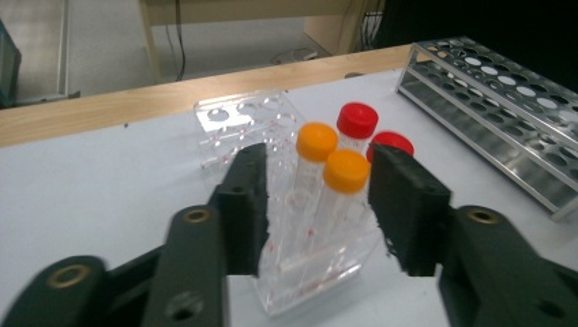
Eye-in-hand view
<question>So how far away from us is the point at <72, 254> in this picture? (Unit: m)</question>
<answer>About 0.216 meters.</answer>
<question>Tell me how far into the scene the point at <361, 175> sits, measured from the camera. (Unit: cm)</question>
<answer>About 13.7 centimeters.</answer>
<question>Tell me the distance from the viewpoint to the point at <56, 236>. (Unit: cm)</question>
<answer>About 22.4 centimeters.</answer>
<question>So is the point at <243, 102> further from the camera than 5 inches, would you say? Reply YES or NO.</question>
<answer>YES.</answer>
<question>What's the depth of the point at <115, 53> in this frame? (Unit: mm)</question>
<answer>About 1771 millimeters.</answer>
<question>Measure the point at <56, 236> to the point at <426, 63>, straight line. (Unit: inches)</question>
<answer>About 17.2 inches.</answer>
